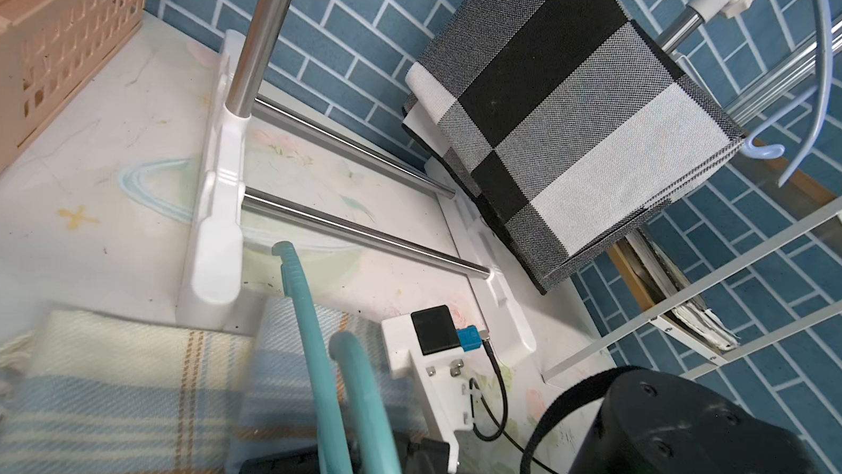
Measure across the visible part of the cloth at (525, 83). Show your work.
True size ≈ 30.9 cm
Edges: (457, 9), (648, 218)
Size in pixels = √((648 - 457)² + (218 - 9)²) = 283 px
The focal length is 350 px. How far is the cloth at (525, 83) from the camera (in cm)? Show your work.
Distance = focal length · true size / size in pixels = 350 · 30.9 / 283 = 38.2 cm
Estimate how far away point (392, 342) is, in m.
0.253
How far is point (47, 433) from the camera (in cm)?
16.9
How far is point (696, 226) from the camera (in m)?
0.678
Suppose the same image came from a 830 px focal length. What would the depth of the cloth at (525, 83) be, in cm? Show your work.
Distance = focal length · true size / size in pixels = 830 · 30.9 / 283 = 90.6 cm
